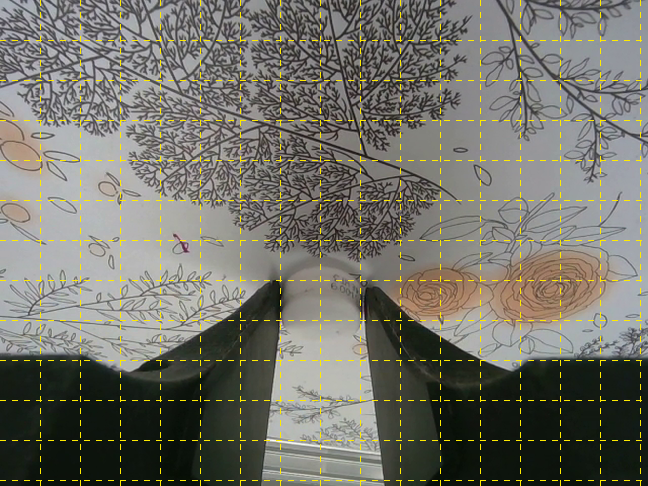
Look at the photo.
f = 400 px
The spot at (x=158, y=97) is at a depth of 0.104m.
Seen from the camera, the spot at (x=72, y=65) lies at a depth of 0.099m.
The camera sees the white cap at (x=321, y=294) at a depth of 0.136m.
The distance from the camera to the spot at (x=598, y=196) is 0.119m.
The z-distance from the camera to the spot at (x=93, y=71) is 0.100m.
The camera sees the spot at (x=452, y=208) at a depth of 0.123m.
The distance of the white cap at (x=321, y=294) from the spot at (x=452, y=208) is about 0.051m.
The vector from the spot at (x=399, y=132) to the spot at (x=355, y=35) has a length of 0.027m.
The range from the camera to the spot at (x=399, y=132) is 0.108m.
